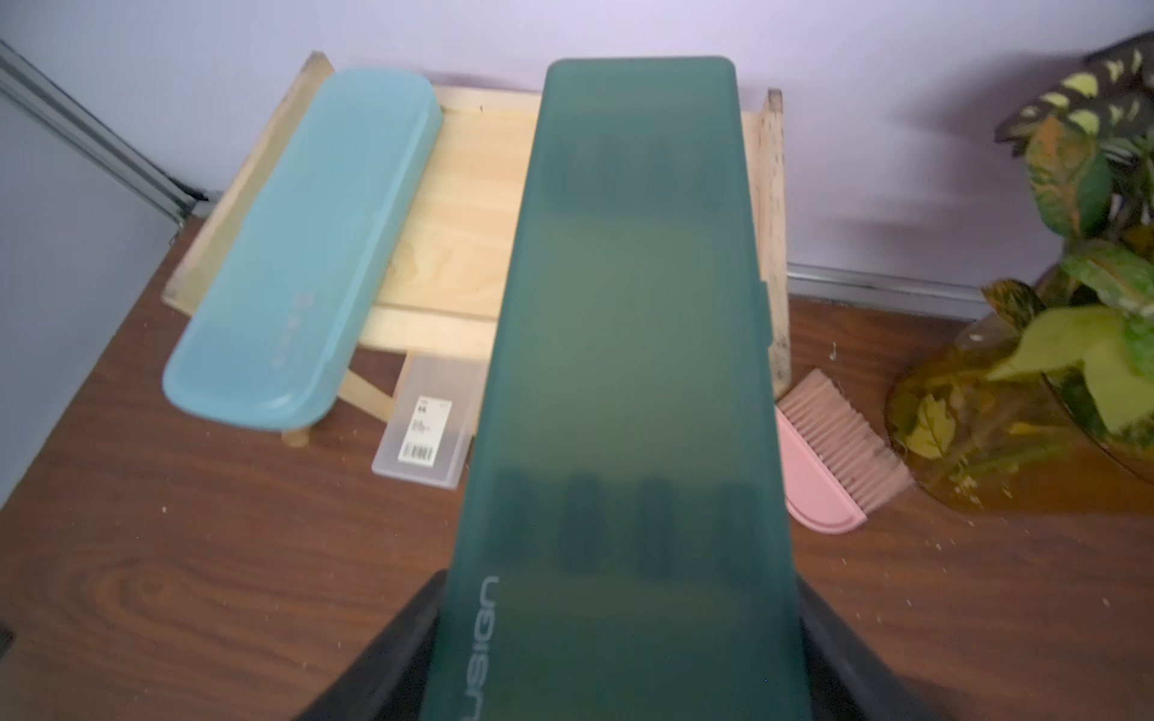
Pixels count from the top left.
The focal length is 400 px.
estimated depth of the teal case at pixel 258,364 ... 20 centimetres.
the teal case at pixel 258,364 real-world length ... 24 centimetres.
